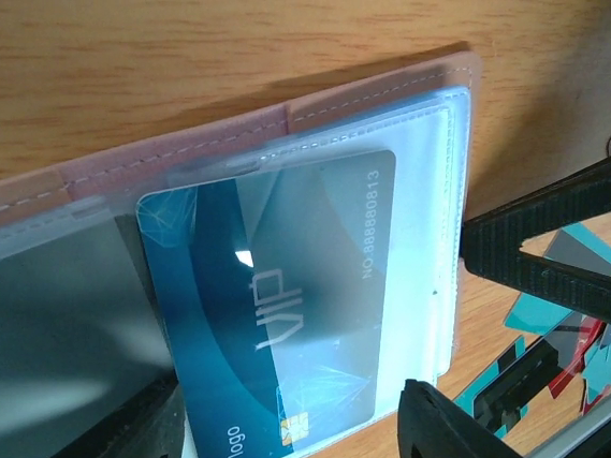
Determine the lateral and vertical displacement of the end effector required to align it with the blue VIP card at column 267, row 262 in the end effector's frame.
5 millimeters left, 31 millimeters up.
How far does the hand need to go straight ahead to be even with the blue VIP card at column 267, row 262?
10 millimeters.
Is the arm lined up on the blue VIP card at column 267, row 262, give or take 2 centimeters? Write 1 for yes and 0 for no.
0
